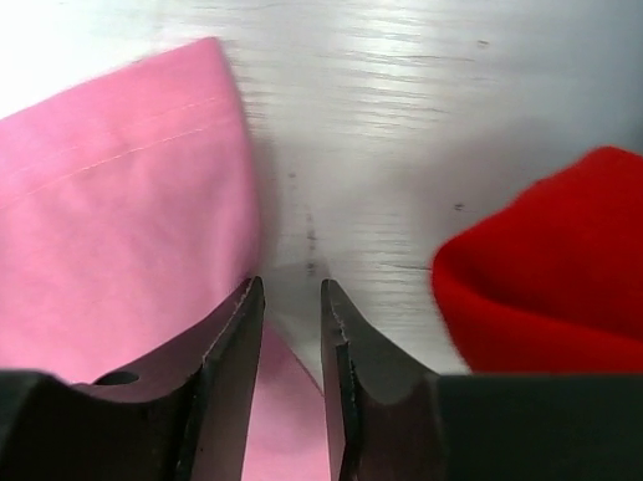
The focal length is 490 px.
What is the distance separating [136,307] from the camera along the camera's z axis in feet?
0.488

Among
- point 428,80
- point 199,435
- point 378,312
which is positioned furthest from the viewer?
point 378,312

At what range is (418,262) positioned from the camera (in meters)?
0.148

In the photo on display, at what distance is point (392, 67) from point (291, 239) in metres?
0.055

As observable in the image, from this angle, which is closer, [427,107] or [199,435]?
[199,435]

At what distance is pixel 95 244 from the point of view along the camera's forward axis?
0.464 feet

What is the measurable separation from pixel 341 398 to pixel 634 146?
0.378 feet

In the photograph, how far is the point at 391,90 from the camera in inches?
5.15

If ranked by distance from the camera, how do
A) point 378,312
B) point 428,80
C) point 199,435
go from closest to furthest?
point 199,435
point 428,80
point 378,312

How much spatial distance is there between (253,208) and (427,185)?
0.165 ft

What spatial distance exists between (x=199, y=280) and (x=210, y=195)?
27 mm

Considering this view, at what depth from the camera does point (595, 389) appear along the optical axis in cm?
3.5

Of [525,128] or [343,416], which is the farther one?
[525,128]

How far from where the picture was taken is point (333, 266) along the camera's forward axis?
5.81 inches

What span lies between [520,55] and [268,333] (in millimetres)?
108

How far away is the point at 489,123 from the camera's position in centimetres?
13.5

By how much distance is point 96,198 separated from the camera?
137 mm

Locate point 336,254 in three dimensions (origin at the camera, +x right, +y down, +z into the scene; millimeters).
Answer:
(4, 4, 146)

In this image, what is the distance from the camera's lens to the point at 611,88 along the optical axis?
133mm

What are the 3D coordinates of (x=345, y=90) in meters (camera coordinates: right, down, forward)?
(0.006, -0.040, 0.130)

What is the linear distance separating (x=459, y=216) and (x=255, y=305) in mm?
64

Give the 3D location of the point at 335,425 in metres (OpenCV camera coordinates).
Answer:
(0.003, 0.038, 0.100)
